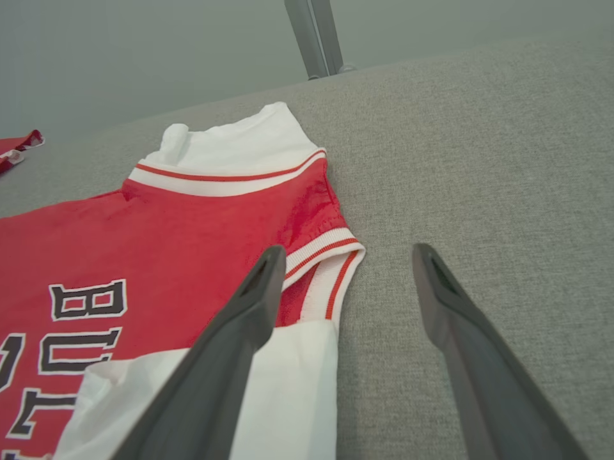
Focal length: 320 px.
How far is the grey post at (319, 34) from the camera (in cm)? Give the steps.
Physical span ≈ 7.4 cm
Edges: (296, 40), (336, 31)
Span in pixels = √((336 − 296)² + (40 − 31)²) = 41 px
Distance from the camera = focal length × physical span ÷ span in pixels = 320 × 7.4 ÷ 41 = 57.8 cm
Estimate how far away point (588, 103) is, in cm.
21.8
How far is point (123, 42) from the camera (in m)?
0.58
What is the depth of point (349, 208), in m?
0.20
